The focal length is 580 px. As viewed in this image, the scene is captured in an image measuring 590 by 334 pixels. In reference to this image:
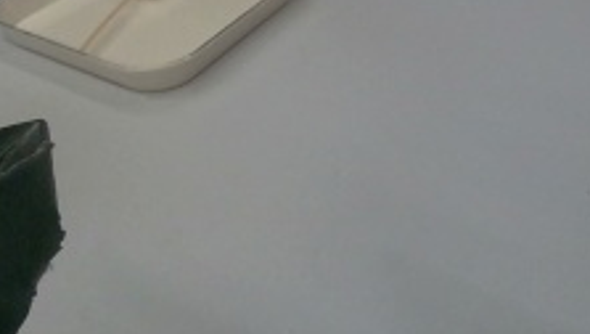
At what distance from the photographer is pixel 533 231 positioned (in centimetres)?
21.8

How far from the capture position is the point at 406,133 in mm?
259

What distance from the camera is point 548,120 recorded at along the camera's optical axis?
26.2cm

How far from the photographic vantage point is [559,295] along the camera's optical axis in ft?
0.652

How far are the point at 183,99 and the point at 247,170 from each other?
0.203ft

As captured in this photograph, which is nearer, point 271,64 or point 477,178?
point 477,178

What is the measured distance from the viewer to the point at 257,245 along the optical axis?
218mm

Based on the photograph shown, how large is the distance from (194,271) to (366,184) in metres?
0.077

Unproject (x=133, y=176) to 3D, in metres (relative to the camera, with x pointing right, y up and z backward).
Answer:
(-0.069, -0.004, -0.246)

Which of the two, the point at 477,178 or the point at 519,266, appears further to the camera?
the point at 477,178

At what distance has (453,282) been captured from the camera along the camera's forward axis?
0.204m

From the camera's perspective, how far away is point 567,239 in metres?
0.215

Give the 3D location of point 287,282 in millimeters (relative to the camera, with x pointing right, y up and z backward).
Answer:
(-3, -40, -206)

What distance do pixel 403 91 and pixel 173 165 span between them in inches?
4.58

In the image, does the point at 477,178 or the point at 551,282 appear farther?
the point at 477,178

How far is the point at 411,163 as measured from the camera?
9.70 inches

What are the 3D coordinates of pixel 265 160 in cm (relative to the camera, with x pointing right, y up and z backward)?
(-1.3, 0.3, -25.1)

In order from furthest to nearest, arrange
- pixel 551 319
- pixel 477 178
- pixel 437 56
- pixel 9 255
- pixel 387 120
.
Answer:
pixel 437 56 > pixel 387 120 > pixel 477 178 > pixel 551 319 > pixel 9 255

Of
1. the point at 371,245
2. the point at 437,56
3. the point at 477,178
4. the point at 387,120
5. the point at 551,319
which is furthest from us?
the point at 437,56

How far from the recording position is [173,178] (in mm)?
245

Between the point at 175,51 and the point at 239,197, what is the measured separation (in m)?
0.116

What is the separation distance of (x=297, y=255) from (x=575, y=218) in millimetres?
106

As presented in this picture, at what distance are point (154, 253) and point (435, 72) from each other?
0.164 meters
